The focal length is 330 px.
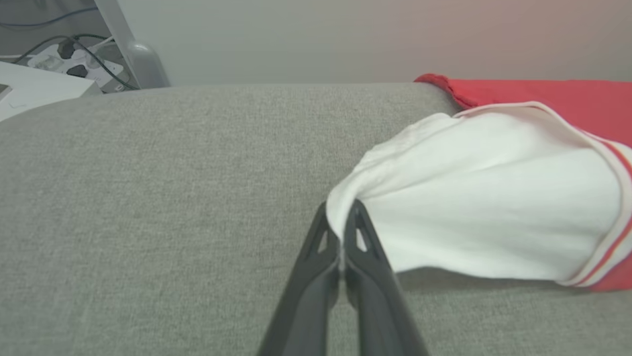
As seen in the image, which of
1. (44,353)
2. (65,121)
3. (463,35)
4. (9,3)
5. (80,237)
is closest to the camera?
(44,353)

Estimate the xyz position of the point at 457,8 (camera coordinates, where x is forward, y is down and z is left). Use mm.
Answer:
(383, -201, -167)

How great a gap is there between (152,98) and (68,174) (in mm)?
67

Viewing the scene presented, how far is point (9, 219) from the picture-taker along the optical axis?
156 mm

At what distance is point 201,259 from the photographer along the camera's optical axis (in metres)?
0.140

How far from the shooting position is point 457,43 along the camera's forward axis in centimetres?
41.9

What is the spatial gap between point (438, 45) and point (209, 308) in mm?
421

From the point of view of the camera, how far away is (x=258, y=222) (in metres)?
0.151

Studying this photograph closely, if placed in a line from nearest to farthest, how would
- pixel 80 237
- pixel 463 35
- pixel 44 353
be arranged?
pixel 44 353 < pixel 80 237 < pixel 463 35

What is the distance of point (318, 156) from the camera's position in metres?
0.177

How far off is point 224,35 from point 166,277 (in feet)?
1.176

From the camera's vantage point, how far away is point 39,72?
0.507 m

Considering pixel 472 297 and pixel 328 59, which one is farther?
pixel 328 59

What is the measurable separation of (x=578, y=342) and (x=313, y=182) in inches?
5.12

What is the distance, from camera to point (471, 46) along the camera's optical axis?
422mm

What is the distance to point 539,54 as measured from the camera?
429mm

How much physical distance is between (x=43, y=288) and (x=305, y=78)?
0.390 metres

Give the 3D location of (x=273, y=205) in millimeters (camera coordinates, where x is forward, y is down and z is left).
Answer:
(157, 13, 20)

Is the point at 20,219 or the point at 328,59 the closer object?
the point at 20,219

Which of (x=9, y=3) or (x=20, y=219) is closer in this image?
(x=20, y=219)

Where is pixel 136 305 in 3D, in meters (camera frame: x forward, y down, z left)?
(0.130, 0.051, 0.071)

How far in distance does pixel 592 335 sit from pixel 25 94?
26.08 inches

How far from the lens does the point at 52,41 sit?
31.23 inches
